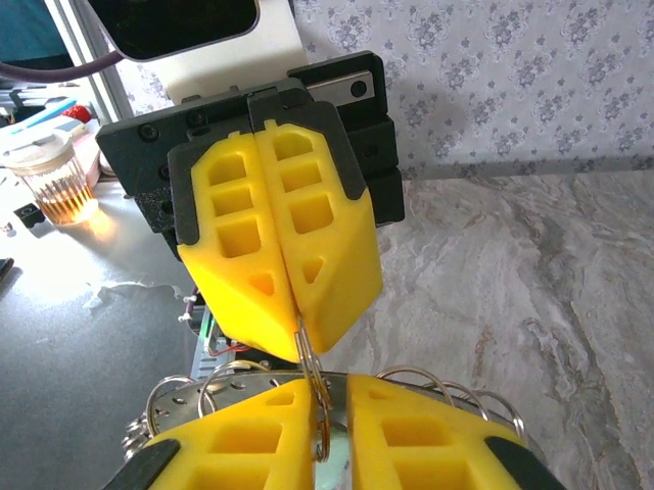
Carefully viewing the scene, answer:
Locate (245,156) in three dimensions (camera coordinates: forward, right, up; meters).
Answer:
(0.113, -0.023, 0.025)

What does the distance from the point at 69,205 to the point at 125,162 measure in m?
0.583

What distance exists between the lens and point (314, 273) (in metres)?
0.094

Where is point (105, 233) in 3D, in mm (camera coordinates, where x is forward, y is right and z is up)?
(614, -344, 19)

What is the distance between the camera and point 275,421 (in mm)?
71

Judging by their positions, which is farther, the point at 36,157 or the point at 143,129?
the point at 36,157

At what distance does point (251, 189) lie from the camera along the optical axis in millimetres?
106

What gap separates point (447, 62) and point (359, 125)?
1.797ft

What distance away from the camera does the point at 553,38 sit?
598mm

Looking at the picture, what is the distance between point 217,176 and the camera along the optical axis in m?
0.114

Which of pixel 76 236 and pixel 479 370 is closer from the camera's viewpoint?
pixel 479 370

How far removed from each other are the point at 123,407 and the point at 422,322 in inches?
13.68

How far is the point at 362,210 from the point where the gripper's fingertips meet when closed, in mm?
45

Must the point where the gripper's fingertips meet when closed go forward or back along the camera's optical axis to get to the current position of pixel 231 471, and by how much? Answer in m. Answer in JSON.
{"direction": "back", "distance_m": 0.034}

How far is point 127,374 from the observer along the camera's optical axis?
17.51 inches

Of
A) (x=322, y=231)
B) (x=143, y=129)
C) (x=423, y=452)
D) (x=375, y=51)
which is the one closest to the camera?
(x=423, y=452)

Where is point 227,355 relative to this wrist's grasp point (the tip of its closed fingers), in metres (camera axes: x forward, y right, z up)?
(0.363, -0.117, -0.091)

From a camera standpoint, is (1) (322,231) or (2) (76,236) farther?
(2) (76,236)

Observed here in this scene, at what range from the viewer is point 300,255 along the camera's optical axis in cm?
9.4

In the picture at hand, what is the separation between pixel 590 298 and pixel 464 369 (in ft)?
0.676

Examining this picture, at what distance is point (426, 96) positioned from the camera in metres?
0.652

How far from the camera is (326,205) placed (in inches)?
4.07

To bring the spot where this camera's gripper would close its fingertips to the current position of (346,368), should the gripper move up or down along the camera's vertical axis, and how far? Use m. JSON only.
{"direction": "down", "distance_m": 0.102}

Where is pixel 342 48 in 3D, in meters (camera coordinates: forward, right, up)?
(0.591, 0.022, 0.294)

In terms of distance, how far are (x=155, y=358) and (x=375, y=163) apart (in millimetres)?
405

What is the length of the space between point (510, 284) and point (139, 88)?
24.60 inches

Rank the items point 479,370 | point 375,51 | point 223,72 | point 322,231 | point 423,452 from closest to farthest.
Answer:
point 423,452 → point 322,231 → point 223,72 → point 479,370 → point 375,51
